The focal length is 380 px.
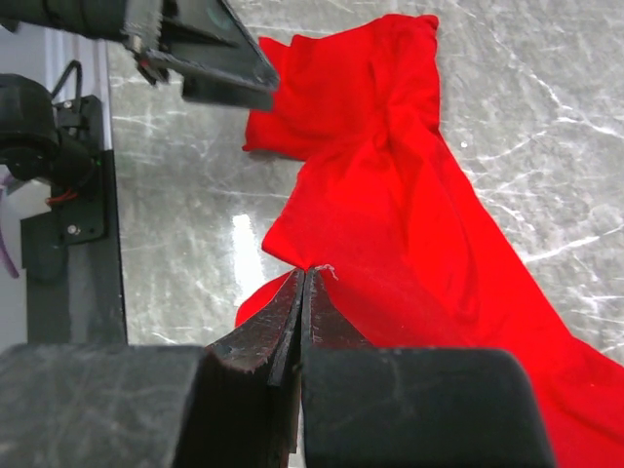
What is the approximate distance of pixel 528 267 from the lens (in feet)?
1.341

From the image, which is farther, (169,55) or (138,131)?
(138,131)

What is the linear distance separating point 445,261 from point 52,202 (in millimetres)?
474

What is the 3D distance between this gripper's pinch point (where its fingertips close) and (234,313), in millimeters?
307

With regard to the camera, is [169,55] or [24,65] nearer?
[169,55]

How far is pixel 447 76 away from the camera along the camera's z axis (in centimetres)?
46.8

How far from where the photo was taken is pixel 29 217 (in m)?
0.485

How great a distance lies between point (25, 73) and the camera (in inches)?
21.52

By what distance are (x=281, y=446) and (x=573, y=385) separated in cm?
38.7

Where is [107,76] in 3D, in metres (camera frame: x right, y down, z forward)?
(-0.293, -0.215, 0.525)

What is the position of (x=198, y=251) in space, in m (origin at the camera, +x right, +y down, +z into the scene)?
(-0.143, 0.023, 0.454)

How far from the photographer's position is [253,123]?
457mm

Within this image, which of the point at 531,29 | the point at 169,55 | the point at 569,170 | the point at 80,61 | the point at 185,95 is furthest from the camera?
the point at 80,61

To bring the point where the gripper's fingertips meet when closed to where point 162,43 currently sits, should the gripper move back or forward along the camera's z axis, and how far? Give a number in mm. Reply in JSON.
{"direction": "forward", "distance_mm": 89}

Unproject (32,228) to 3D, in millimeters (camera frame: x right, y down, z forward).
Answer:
(-364, -4, 481)

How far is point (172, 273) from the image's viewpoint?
452mm

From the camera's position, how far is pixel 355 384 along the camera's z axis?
0.032 meters

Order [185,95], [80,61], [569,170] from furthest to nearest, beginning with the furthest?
[80,61] > [569,170] > [185,95]

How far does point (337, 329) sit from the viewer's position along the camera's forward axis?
0.292ft

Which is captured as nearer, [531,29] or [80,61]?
[531,29]

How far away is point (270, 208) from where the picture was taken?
1.496 feet

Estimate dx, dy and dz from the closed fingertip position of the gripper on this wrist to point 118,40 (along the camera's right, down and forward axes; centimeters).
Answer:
(-13.9, -15.6, 12.3)

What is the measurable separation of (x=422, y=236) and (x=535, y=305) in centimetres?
13.3

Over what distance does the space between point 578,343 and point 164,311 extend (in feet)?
1.433

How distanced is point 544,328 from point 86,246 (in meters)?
0.523

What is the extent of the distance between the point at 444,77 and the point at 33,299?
569 mm

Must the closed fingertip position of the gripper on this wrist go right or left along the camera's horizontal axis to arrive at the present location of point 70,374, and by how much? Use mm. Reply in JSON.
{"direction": "left", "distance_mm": 16}
